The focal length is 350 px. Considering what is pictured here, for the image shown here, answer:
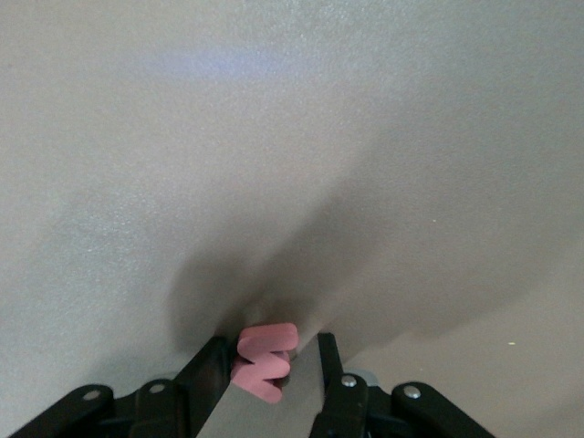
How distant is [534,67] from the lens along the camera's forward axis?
0.129 meters

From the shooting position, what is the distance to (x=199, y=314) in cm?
14.9

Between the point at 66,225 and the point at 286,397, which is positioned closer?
the point at 66,225

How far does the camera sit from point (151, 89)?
0.410 feet

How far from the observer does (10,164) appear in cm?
12.9

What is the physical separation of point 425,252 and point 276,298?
6.5 centimetres

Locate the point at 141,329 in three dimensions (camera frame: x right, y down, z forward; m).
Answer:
(-0.065, 0.047, 0.149)

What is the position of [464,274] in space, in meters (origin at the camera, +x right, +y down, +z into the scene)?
(0.073, 0.023, 0.151)

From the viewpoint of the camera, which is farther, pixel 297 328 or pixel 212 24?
pixel 297 328

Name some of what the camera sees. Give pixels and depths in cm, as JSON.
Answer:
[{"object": "pink letter", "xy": [264, 362], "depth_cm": 14.5}]

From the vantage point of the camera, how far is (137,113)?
12.7 centimetres

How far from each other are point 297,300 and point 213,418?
2.82 inches

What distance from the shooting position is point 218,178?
0.440 ft

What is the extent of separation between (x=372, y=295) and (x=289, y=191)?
0.057 m

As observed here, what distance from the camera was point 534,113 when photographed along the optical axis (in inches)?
5.28

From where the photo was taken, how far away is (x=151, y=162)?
0.131 m

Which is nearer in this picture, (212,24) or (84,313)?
(212,24)

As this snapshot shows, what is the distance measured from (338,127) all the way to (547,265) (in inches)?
4.34
